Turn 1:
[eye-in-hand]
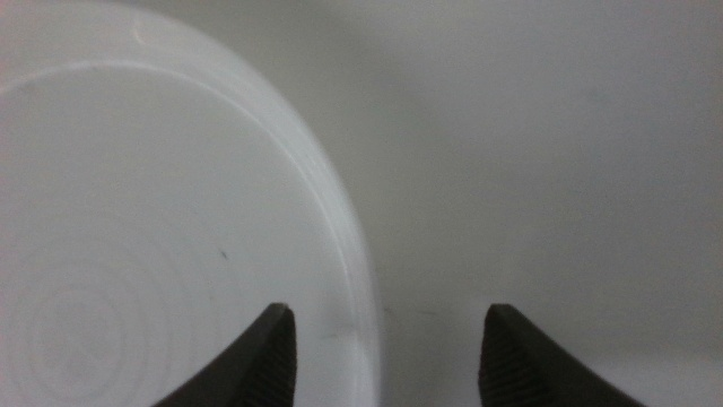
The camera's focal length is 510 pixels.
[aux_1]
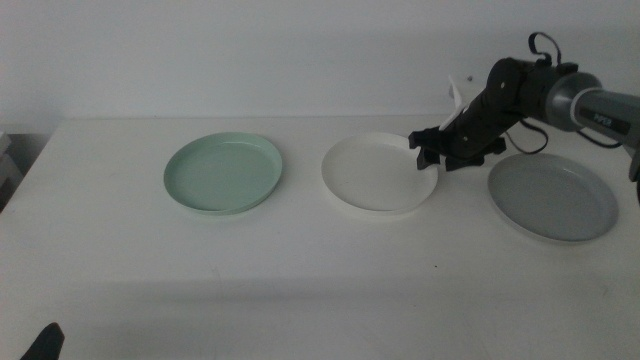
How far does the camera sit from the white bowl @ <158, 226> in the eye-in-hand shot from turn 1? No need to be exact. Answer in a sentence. I'd estimate 15 cm.
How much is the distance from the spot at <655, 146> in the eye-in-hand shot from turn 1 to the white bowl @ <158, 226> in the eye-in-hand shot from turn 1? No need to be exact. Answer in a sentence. I'd say 14 cm.
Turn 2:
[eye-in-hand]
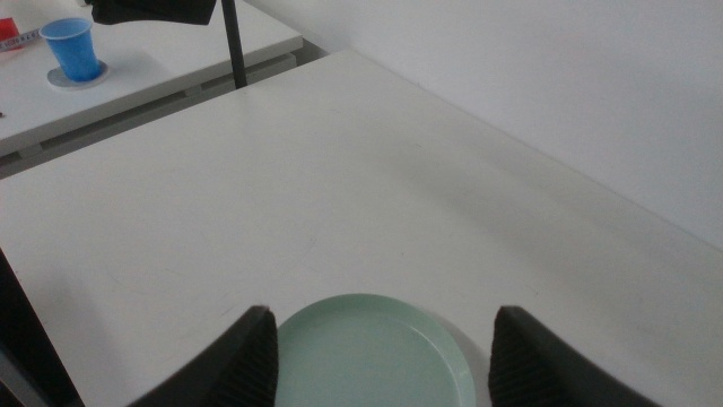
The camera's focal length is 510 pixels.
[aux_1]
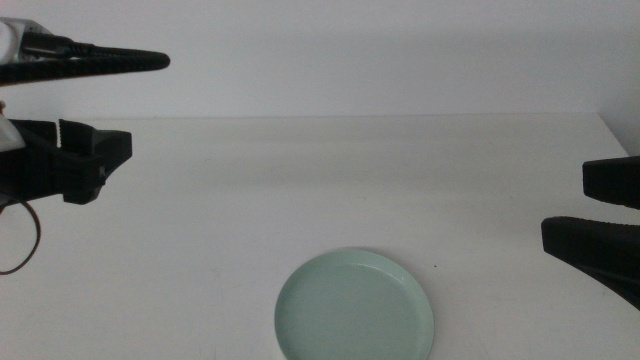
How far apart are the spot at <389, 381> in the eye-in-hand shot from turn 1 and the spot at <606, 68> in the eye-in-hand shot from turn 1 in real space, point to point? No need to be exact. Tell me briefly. About 10 cm, straight-line.
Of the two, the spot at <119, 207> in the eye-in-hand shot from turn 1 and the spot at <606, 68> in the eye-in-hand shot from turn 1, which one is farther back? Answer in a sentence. The spot at <119, 207> in the eye-in-hand shot from turn 1 is the farther one.
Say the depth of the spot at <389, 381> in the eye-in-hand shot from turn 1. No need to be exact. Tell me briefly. Approximately 13 cm.
